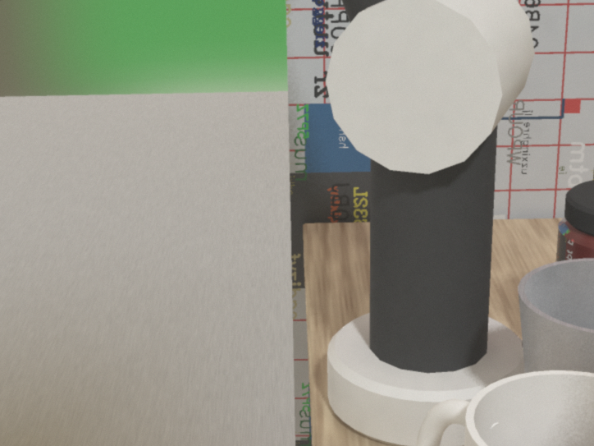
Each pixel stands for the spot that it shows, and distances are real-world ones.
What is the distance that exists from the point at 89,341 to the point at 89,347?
0.036 meters

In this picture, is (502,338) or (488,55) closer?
(488,55)

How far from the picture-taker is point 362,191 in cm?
89.5

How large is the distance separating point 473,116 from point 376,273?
113 mm

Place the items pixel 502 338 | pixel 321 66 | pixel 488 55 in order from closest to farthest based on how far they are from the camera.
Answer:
pixel 488 55, pixel 502 338, pixel 321 66

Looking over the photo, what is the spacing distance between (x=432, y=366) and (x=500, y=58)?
171mm

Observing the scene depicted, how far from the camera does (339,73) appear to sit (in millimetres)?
535

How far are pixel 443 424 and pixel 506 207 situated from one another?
467 mm

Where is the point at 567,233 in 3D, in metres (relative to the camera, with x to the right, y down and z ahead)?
(0.150, 0.006, 0.618)

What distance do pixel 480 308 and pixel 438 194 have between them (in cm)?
7.4

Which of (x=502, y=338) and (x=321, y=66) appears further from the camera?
(x=321, y=66)

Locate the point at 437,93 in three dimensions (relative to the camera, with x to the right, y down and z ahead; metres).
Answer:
(0.066, -0.061, 0.521)

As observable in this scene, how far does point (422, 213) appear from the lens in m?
0.559

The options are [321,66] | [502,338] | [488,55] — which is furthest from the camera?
[321,66]

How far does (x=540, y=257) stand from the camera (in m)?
0.824

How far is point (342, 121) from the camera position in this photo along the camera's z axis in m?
0.543

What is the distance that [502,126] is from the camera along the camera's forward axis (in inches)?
34.51

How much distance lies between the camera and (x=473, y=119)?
51.9cm

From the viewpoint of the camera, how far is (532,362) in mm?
513

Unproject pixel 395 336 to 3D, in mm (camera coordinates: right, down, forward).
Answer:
(52, 60, 591)

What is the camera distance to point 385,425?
0.582 meters

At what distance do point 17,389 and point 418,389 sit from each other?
6.676ft
